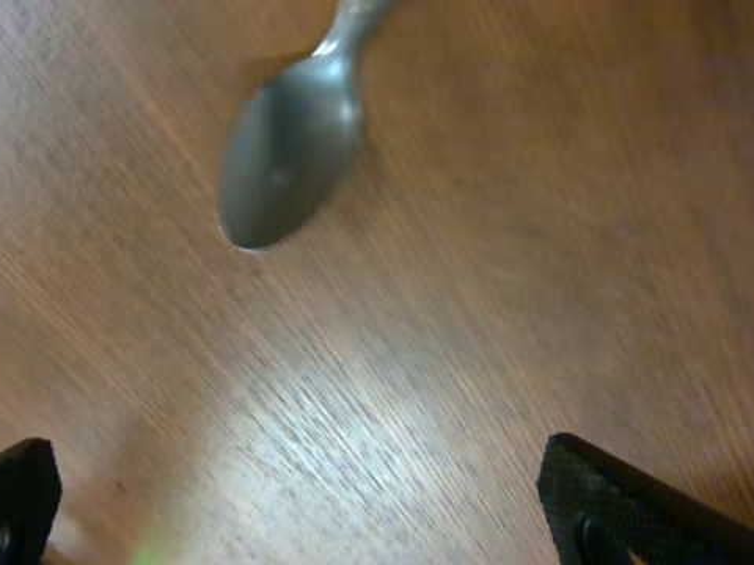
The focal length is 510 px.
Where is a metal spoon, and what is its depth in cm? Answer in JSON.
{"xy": [296, 135], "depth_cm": 12.2}
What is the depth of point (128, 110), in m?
0.129
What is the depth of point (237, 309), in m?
0.152
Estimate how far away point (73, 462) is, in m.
0.203
